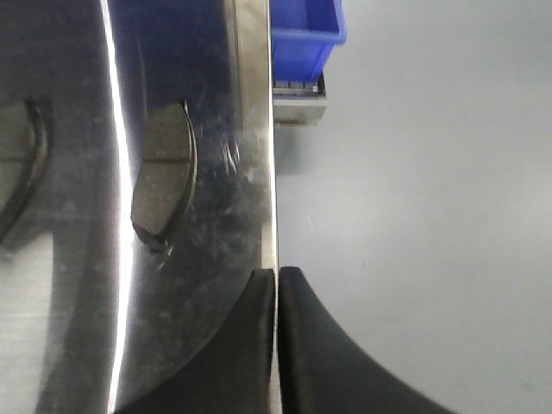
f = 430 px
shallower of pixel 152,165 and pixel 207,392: Pixel 207,392
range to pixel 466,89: 131.0 centimetres
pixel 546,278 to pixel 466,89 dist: 60.2 centimetres
